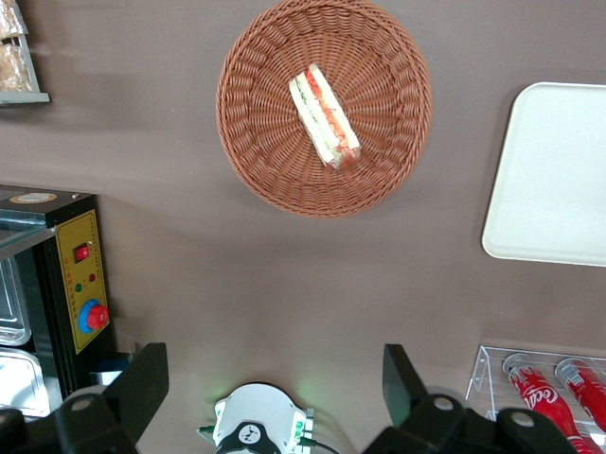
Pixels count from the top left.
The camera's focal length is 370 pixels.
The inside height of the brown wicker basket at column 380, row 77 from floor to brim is 4.6 cm.
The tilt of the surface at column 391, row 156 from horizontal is 55 degrees.
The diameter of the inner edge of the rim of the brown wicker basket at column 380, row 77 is 27.4 cm.
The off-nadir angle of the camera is 20 degrees.
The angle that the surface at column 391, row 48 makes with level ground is 65 degrees.
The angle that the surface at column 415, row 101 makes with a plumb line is 26 degrees.
